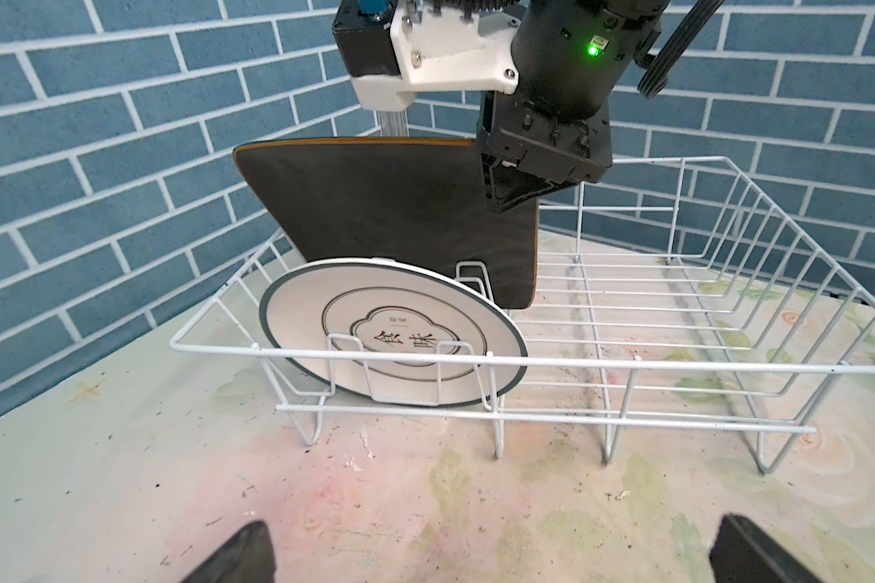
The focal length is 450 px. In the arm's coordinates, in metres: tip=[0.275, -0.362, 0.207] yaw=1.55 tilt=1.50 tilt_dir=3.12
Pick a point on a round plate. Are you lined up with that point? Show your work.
Round plate: pixel (395, 334)
Going straight down, the gripper lands: below the image
Gap right in the image ≈ -0.065 m
Gap up in the image ≈ 0.197 m
Image right, in the arm's axes = (cos(yaw), sin(yaw)) = (cos(1.55), sin(1.55)) = (0.021, 1.000)
Image up, in the arm's axes = (-sin(yaw), cos(yaw)) = (-1.000, 0.021)
Move = gap right × image right + gap up × image up = -0.065 × (0.021, 1.000) + 0.197 × (-1.000, 0.021) = (-0.198, -0.061) m
New position = tip + move = (0.275, -0.362) + (-0.198, -0.061) = (0.077, -0.423) m
Length of the move = √((-0.198)² + (-0.061)²) = 0.207 m
Lined up (within 0.02 m)? 0.207 ≥ 0.02, so no
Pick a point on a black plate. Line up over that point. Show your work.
Black plate: pixel (366, 197)
Going straight down, the gripper lands: below the image
Gap right in the image ≈ -0.082 m
Gap up in the image ≈ 0.236 m
Image right, in the arm's axes = (cos(yaw), sin(yaw)) = (cos(1.55), sin(1.55)) = (0.021, 1.000)
Image up, in the arm's axes = (-sin(yaw), cos(yaw)) = (-1.000, 0.021)
Move = gap right × image right + gap up × image up = -0.082 × (0.021, 1.000) + 0.236 × (-1.000, 0.021) = (-0.238, -0.077) m
New position = tip + move = (0.275, -0.362) + (-0.238, -0.077) = (0.037, -0.439) m
Length of the move = √((-0.238)² + (-0.077)²) = 0.250 m
Lined up to begin with (within 0.02 m)? 0.250 ≥ 0.02, so no
